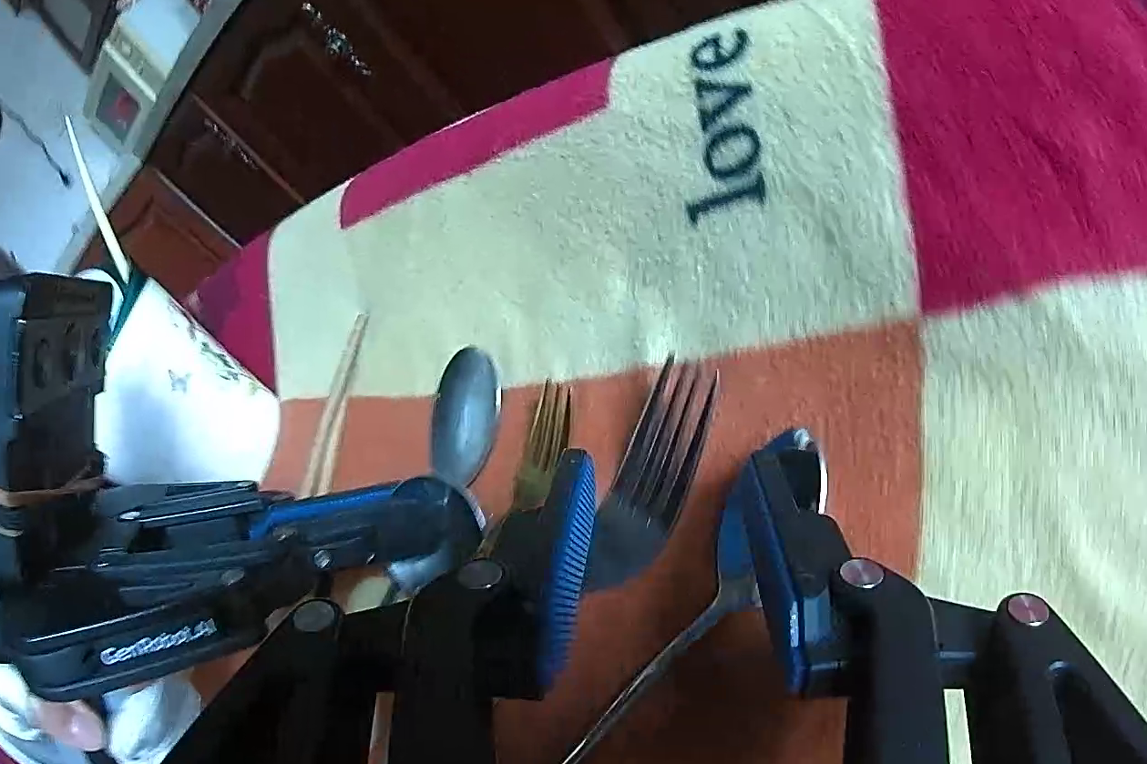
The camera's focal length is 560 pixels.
Which side of the spoon at pixel (x=468, y=396) would I tap, left or right as seen in the image, to move it closer to the thin utensil handle at pixel (x=726, y=602)? left
If the spoon at pixel (x=468, y=396) and the thin utensil handle at pixel (x=726, y=602) swapped places, would the spoon at pixel (x=468, y=396) end up farther right in the picture? yes
If a loop walks image rows from top to bottom, which of the thin utensil handle at pixel (x=726, y=602) or the spoon at pixel (x=468, y=396) does it hit last? the thin utensil handle
